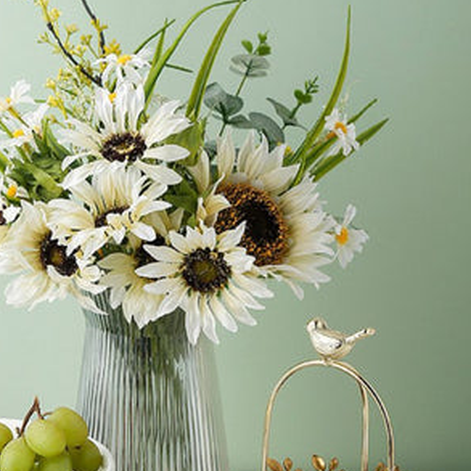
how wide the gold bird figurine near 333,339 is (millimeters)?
roughly 22 mm
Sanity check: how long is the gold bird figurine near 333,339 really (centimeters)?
roughly 4.6 cm
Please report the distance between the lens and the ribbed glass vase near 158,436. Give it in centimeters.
roughly 139.6 cm
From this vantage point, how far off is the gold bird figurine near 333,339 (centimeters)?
roughly 126.5 cm
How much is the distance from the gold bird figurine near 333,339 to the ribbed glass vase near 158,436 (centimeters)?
roughly 19.8 cm
